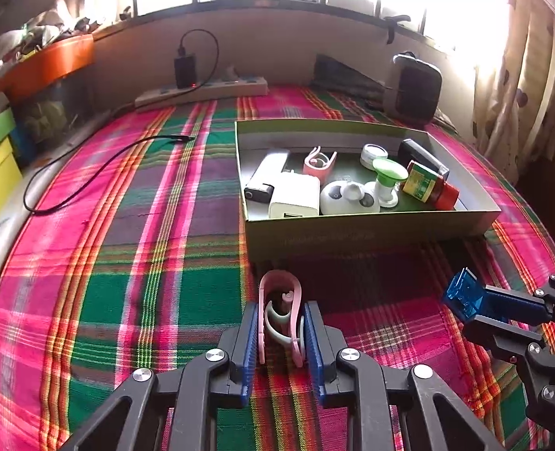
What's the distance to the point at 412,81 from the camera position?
About 32.7 cm from the camera.
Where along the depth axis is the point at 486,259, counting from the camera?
Approximately 16.2 cm.
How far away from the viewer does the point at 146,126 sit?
30.9 cm.
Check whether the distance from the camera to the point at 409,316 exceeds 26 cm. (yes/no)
no
